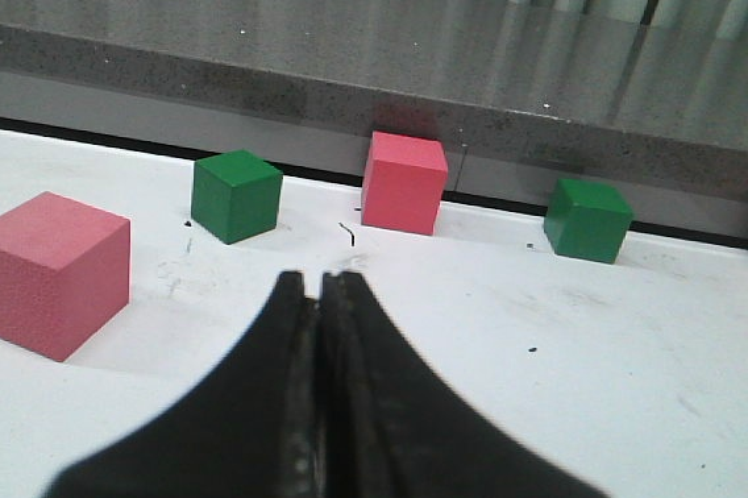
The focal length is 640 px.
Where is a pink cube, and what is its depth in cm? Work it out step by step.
Location: (50, 262)
Edge pixels: (20, 345), (70, 199)
Span in pixels = sqrt((70 - 20)^2 + (345 - 199)^2) = 154 px
Actual span ≈ 8.2 cm
Depth = focal length * actual span / span in pixels = 640 * 8.2 / 154 = 34.1 cm
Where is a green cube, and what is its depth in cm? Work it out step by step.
Location: (587, 216)
Edge pixels: (582, 258), (594, 182)
Span in pixels = sqrt((594 - 582)^2 + (258 - 182)^2) = 77 px
Actual span ≈ 6.6 cm
Depth = focal length * actual span / span in pixels = 640 * 6.6 / 77 = 54.9 cm
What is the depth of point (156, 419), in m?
0.07
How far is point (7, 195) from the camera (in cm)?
48.3
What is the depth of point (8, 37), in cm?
55.0
